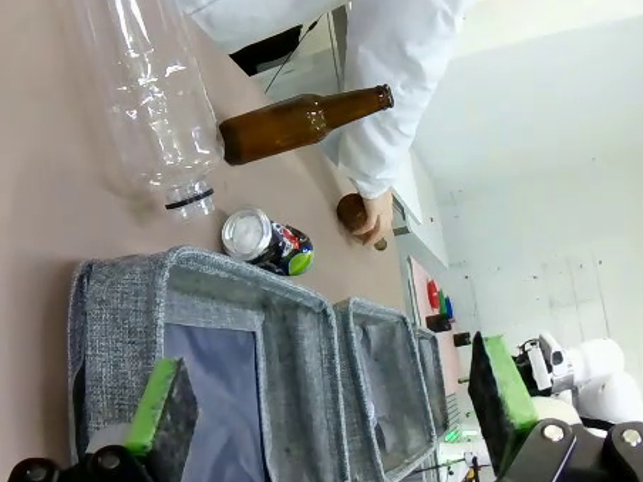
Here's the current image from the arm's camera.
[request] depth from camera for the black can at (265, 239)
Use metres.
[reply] Roughly 0.490 metres.
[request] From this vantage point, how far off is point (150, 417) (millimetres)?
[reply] Point (150, 417) sits about 109 millimetres away.
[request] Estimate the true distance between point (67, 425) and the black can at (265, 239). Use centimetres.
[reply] They're about 26.1 centimetres apart.
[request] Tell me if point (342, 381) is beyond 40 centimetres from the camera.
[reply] Yep
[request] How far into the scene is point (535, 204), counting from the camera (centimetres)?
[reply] Maybe 361.7 centimetres.
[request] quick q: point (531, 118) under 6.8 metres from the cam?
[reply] Yep
